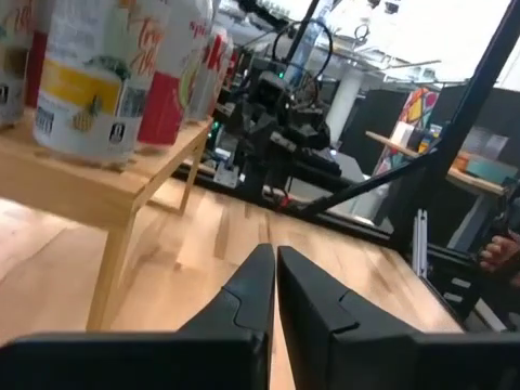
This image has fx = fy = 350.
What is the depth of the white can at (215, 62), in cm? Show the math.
Real span ~ 10.8 cm
Edge pixels: (198, 119), (225, 30)
Span in the image = sqrt((225 - 198)**2 + (119 - 30)**2) = 93 px
Depth = focal length * real span / span in the image = 350 * 10.8 / 93 = 40.6 cm
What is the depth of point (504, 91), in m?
2.817
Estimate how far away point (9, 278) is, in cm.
33.5
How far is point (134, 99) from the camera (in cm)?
19.0
